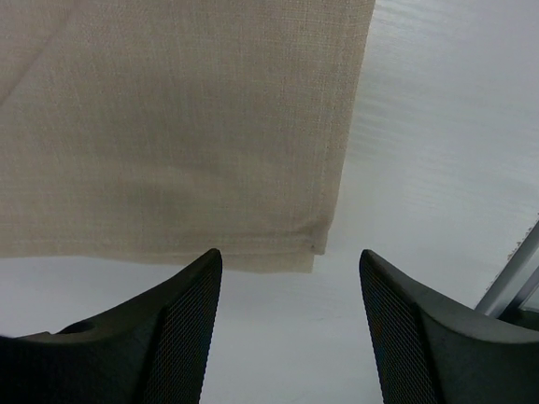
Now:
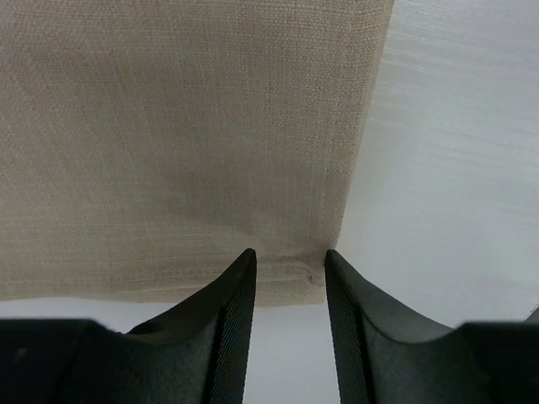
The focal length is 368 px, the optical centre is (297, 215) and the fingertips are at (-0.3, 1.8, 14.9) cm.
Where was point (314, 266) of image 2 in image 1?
[316, 237]
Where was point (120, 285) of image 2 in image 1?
[150, 247]
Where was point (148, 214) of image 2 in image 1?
[177, 187]
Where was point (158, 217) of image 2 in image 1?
[185, 191]
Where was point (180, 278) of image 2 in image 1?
[200, 246]
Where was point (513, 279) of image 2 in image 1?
[470, 257]
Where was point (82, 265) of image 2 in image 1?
[119, 229]
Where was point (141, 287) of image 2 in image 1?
[167, 251]
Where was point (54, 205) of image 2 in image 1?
[102, 176]
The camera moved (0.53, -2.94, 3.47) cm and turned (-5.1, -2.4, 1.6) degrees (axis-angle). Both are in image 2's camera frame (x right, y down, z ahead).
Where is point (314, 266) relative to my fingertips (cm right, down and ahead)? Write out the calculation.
In image 1: (316, 237)
Lens distortion: small
With the camera's turn undone = (316, 237) rotated by (5.1, 2.4, -1.6) degrees = (332, 203)
Parallax in y = 203 - 266 = -63 px
Pixels from centre = 203 - 215 = -12 px
Depth = (focal length * move down - pixels from centre * move ahead) / parallax = (368 * (-2.94) - (-12) * 3.47) / (-63) = (-1081.92 - (-41.64)) / (-63) = -1040.28 / (-63) = 16.5 cm
Right of the camera = (x - centre x) * depth / focal length = (314 - 297) * 16.5 / 368 = 0.8 cm
Down from the camera = (y - centre y) * depth / focal length = (266 - 215) * 16.5 / 368 = 2.3 cm
From the fingertips = (right, down, depth) - fingertips = (0.8, 2.3, 16.5) - (-0.3, 1.8, 14.9) = (1.1, 0.5, 1.6) cm
Between the fingers? maybe
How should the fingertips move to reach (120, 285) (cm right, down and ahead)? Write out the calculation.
In image 1: (150, 247)
Lens distortion: small
With the camera's turn undone = (150, 247) rotated by (5.1, 2.4, -1.6) degrees = (169, 218)
Parallax in y = 218 - 285 = -67 px
Pixels from centre = 218 - 215 = 3 px
Depth = (focal length * move down - pixels from centre * move ahead) / parallax = (368 * (-2.94) - 3 * 3.47) / (-67) = (-1081.92 - 10.41) / (-67) = -1092.33 / (-67) = 16.3 cm
Right of the camera = (x - centre x) * depth / focal length = (120 - 297) * 16.3 / 368 = -7.8 cm
Down from the camera = (y - centre y) * depth / focal length = (285 - 215) * 16.3 / 368 = 3.1 cm
From the fingertips = (right, down, depth) - fingertips = (-7.8, 3.1, 16.3) - (-0.3, 1.8, 14.9) = (-7.5, 1.3, 1.4) cm
Between the fingers? no
